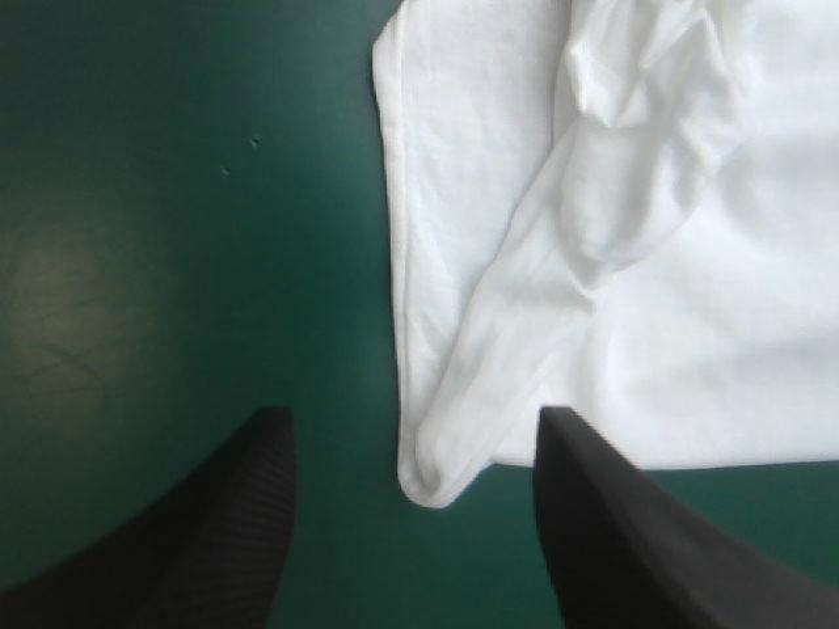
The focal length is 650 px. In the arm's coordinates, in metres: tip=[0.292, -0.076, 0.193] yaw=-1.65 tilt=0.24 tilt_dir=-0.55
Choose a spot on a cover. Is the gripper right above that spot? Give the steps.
Cover: pixel (479, 315)
Going straight down, the gripper lands at: (382, 326)
Offset right in the image ≈ 0.033 m
Offset up in the image ≈ 0.005 m
Image right, in the arm's axes = (cos(yaw), sin(yaw)) = (cos(-1.65), sin(-1.65)) = (-0.079, -0.997)
Image up, in the arm's axes = (-sin(yaw), cos(yaw)) = (0.997, -0.079)
Move = offset right × image right + offset up × image up = 0.033 × (-0.079, -0.997) + 0.005 × (0.997, -0.079) = (0.002, -0.033) m
New position = tip + move = (0.292, -0.076) + (0.002, -0.033) = (0.294, -0.109) m
Distance to move = √(0.002² + (-0.033)²) = 0.033 m
Lined up (within 0.02 m)? 0.033 ≥ 0.02, so no
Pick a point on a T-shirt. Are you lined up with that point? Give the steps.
T-shirt: pixel (682, 262)
Going straight down, the gripper lands at: (382, 326)
Offset right in the image ≈ 0.108 m
Offset up in the image ≈ 0.019 m
Image right, in the arm's axes = (cos(yaw), sin(yaw)) = (cos(-1.65), sin(-1.65)) = (-0.079, -0.997)
Image up, in the arm's axes = (-sin(yaw), cos(yaw)) = (0.997, -0.079)
Move = offset right × image right + offset up × image up = 0.108 × (-0.079, -0.997) + 0.019 × (0.997, -0.079) = (0.010, -0.109) m
New position = tip + move = (0.292, -0.076) + (0.010, -0.109) = (0.302, -0.185) m
Distance to move = √(0.010² + (-0.109)²) = 0.109 m
Lined up (within 0.02 m)? 0.109 ≥ 0.02, so no
